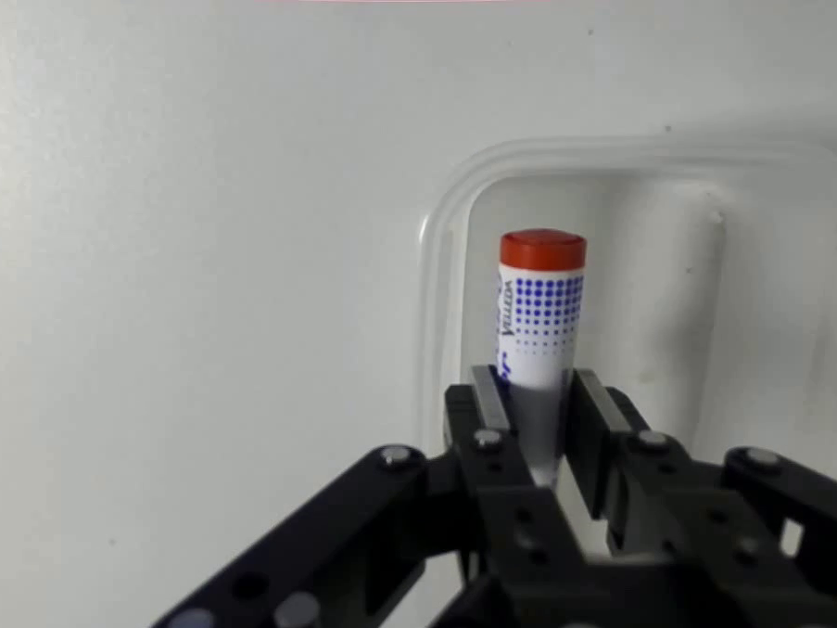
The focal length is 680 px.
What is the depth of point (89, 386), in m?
0.247
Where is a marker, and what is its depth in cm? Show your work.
Pixel: (542, 253)
Endpoints: (497, 353), (572, 359)
Apparent span = sqrt((572 - 497)**2 + (359 - 353)**2) = 75 px
Actual span ~ 1.8 cm
Depth = focal length * actual span / apparent span = 680 * 1.8 / 75 = 16.3 cm
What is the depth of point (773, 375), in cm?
23.5
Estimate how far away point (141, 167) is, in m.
0.221
